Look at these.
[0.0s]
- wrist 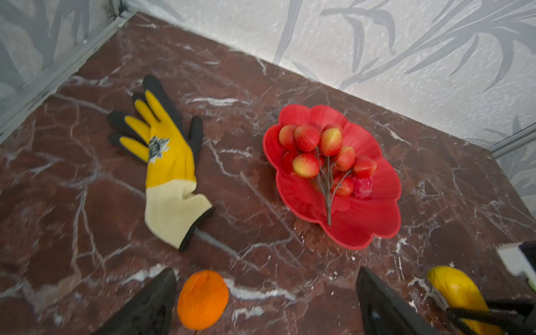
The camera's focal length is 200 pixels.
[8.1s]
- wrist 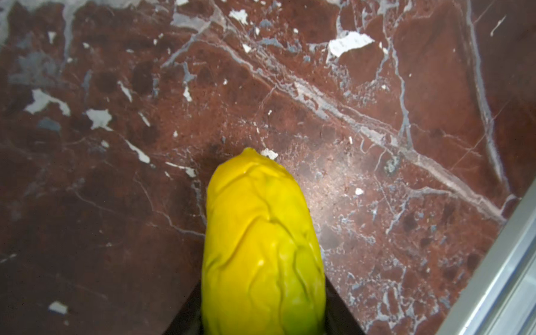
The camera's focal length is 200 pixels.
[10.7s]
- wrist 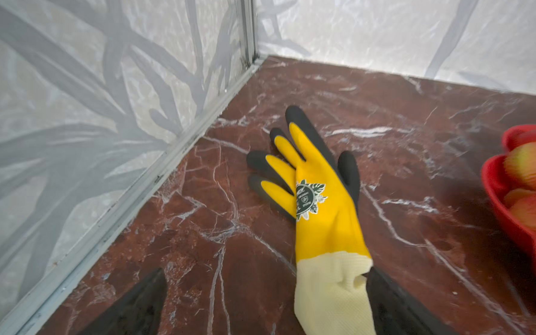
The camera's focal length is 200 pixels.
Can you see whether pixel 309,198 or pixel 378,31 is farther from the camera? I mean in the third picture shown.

Pixel 378,31

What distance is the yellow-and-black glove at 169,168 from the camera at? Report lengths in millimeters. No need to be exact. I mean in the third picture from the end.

249mm

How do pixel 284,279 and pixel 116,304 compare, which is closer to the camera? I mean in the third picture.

Pixel 116,304

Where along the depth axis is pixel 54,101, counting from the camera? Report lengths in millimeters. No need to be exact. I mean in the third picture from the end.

283mm

